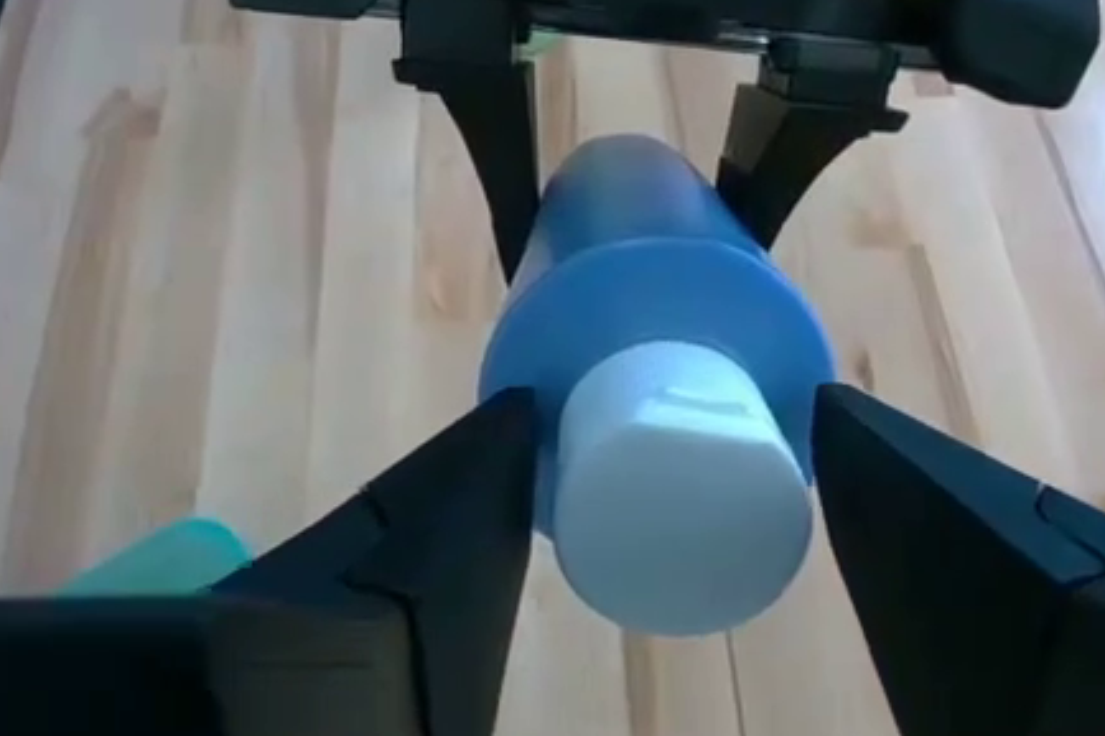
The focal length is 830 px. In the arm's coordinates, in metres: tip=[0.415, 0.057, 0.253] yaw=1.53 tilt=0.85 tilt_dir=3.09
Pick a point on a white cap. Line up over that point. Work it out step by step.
White cap: at (683, 500)
Going straight down, the gripper lands at: (631, 630)
Error right in the picture ≈ -0.003 m
Error up in the picture ≈ -0.014 m, after correcting for the viewing angle (in raw pixels, the point is above the landing spot)
Picture right, in the arm's axes = (cos(yaw), sin(yaw)) = (cos(1.53), sin(1.53)) = (0.041, 0.999)
Picture up, in the arm's axes = (-sin(yaw), cos(yaw)) = (-0.999, 0.041)
Move = error right · picture right + error up · picture up = -0.003 · (0.041, 0.999) + (-0.014) · (-0.999, 0.041) = (0.014, -0.004) m
Target = tip + move = (0.415, 0.057) + (0.014, -0.004) = (0.429, 0.053) m
Distance to move = √(0.014² + (-0.004)²) = 0.015 m
Lined up before the move (within 0.02 m)? 0.015 < 0.02, so yes
